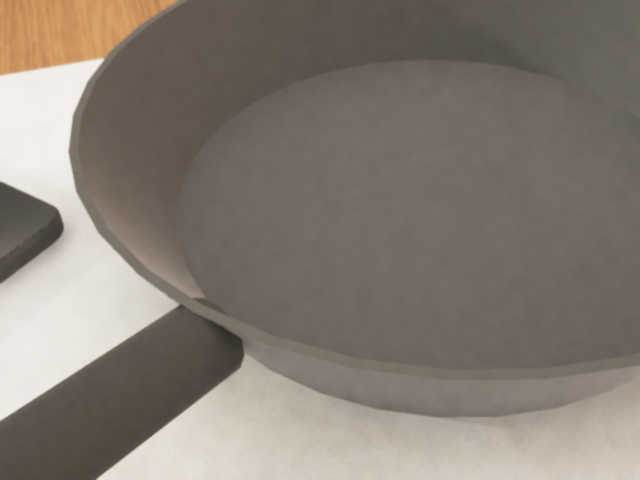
which is deeper the spot at (9, 465) or the spot at (533, 195)
The spot at (533, 195)

What depth would a depth sensor at the camera report for the spot at (385, 226)?
Approx. 286 mm

does the spot at (39, 426) exceed 80 mm in distance from the camera
Reply YES or NO.
YES

Identify whichever of the spot at (234, 25) and the spot at (464, 314) lies farther from the camera.
The spot at (234, 25)

